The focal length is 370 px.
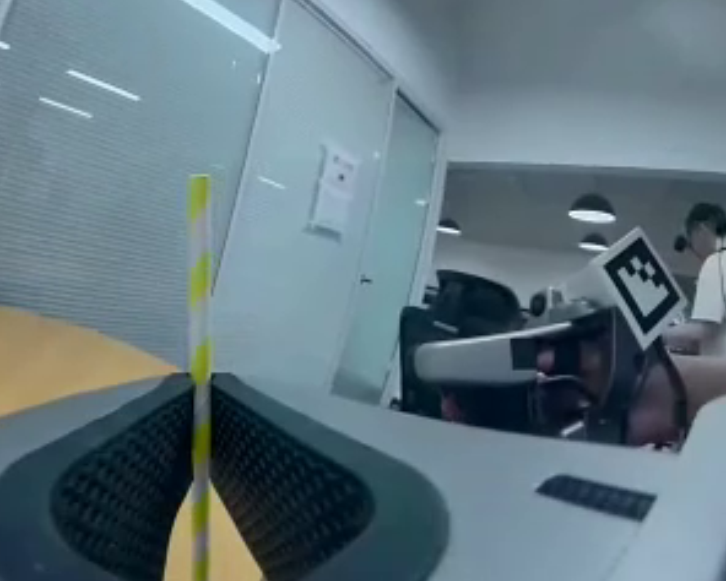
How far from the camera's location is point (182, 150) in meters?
1.195

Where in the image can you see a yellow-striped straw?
(197,273)

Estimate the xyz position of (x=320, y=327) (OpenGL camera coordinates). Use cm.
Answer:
(-24.0, -21.6, -224.3)

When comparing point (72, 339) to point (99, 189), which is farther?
point (99, 189)

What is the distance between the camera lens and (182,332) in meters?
1.426

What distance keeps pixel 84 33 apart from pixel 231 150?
75.3 centimetres

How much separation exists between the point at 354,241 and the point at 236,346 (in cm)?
98.1

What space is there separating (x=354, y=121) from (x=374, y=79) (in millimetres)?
372

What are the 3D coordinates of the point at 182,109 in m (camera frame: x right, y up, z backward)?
(-0.629, 0.667, -1.143)

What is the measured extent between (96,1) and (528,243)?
6549 mm

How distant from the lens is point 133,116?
98.9cm

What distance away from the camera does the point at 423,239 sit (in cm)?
316.4

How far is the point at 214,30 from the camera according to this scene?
1155 millimetres

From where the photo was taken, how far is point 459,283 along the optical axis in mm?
1210

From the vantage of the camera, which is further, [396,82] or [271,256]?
[396,82]

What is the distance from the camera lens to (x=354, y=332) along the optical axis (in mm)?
2589

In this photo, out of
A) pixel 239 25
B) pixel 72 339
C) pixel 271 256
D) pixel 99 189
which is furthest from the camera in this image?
pixel 271 256

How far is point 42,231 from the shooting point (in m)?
0.845
